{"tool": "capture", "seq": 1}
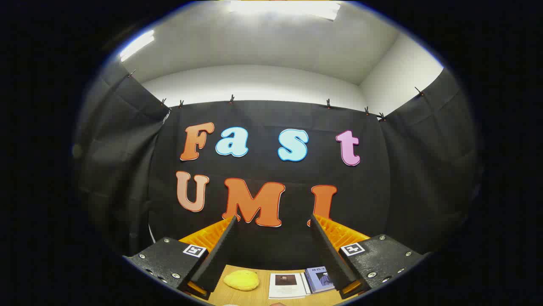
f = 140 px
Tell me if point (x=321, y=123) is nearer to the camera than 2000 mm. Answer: yes
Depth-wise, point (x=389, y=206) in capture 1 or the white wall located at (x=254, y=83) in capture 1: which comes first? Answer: point (x=389, y=206) in capture 1
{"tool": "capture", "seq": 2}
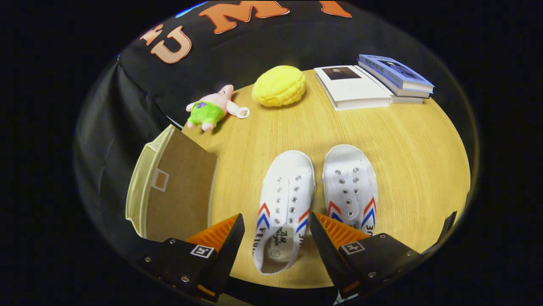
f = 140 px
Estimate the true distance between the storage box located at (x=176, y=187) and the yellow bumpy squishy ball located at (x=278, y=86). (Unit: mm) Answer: 347 mm
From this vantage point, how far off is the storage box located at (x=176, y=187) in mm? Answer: 211 mm
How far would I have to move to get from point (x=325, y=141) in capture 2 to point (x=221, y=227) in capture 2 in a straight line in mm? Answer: 255 mm
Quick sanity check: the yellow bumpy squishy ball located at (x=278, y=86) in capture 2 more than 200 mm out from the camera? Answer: yes
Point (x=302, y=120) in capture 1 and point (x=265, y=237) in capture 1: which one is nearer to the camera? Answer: point (x=265, y=237) in capture 1
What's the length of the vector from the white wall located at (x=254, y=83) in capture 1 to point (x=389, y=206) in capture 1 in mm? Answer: 1797 mm
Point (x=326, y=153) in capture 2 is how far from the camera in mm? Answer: 261 mm
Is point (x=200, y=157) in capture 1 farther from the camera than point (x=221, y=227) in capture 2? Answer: yes
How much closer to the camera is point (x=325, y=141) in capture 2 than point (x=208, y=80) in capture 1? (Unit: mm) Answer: 1076 mm
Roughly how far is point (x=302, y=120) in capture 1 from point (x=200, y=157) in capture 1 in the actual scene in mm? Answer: 722 mm
